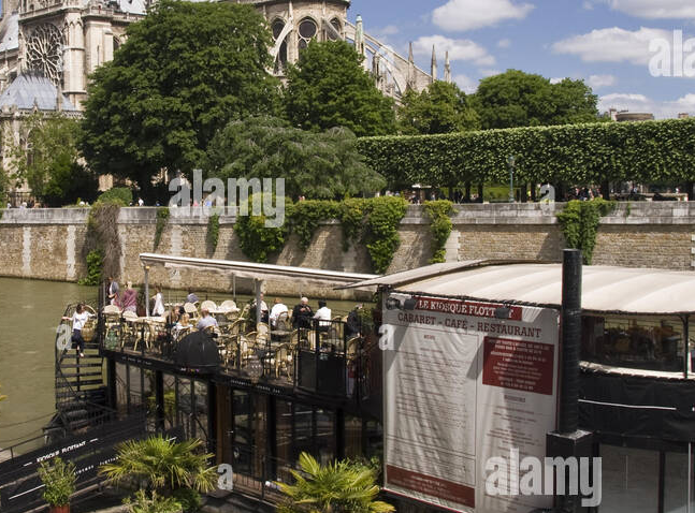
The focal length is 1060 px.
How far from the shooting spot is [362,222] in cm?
4293

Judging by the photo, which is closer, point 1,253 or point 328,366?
point 328,366

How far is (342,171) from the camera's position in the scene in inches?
1829

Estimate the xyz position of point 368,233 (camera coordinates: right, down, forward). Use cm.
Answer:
(82, -93, 4284)

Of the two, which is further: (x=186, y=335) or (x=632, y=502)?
(x=186, y=335)

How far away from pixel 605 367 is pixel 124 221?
40854mm

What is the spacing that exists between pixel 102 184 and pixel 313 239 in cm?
3727

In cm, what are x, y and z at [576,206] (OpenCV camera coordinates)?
(811, -179, 3895)

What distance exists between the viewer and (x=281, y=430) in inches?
568

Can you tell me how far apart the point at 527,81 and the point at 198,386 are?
62.1 meters

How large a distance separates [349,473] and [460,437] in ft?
4.14

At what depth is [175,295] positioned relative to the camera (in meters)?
43.7

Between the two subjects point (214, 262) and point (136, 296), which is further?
point (136, 296)

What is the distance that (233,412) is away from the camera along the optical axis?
588 inches

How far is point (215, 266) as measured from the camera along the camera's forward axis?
15.8 meters

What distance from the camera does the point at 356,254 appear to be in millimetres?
43448

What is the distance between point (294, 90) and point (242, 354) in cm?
4747

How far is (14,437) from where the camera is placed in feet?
65.8

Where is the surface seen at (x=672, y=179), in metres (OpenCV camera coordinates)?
(12.20, -2.91, 41.59)

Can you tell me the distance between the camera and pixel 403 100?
69.5m

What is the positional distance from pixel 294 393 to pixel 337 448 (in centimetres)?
89

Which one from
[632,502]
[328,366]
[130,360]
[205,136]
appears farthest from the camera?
[205,136]

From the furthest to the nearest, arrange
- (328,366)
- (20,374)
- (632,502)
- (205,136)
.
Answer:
(205,136) > (20,374) > (328,366) > (632,502)
